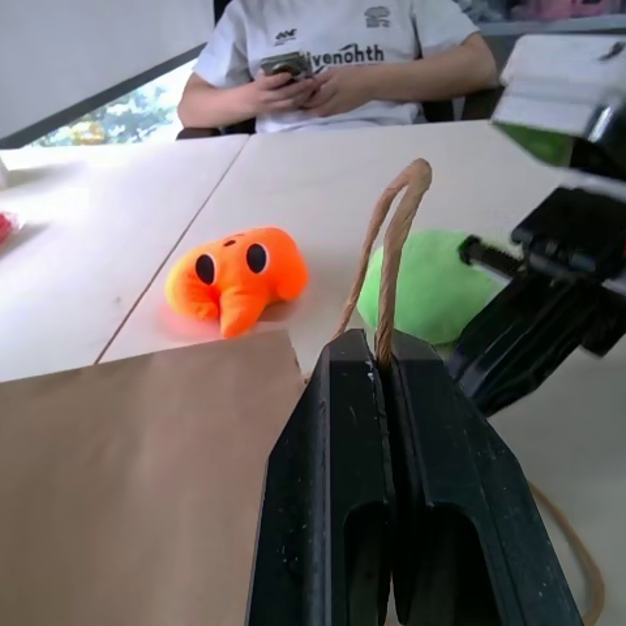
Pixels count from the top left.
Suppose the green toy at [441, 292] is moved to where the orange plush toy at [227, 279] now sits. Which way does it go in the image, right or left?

Left.

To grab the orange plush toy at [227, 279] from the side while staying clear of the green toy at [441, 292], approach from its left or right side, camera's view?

Left.

